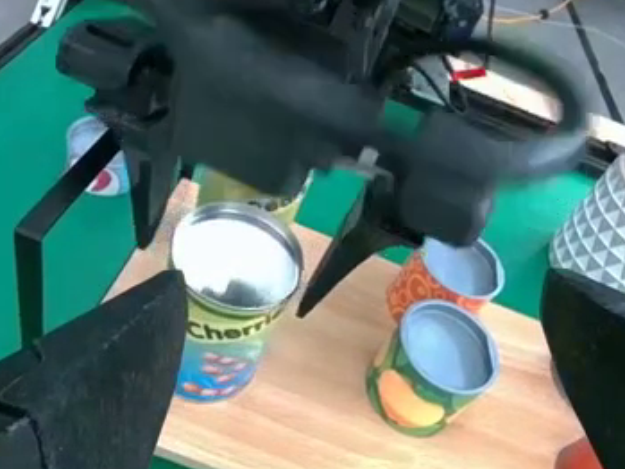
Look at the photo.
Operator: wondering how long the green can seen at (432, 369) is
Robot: 8.5 cm
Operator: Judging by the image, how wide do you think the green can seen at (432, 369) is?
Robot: 5.7 cm
